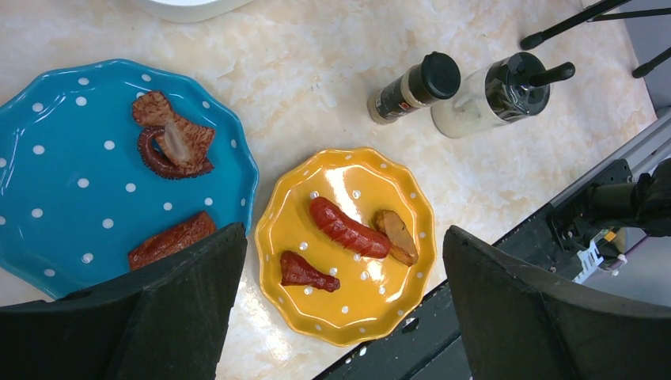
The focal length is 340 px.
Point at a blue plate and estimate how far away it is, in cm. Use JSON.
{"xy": [87, 202], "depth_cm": 27.0}
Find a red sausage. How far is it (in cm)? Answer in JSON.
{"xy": [348, 233], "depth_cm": 32.4}
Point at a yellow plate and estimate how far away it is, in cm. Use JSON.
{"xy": [350, 316], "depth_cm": 35.1}
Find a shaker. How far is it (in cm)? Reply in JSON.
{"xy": [502, 96], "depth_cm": 31.8}
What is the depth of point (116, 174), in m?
0.279
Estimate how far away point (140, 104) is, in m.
0.278
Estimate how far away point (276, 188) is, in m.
0.314
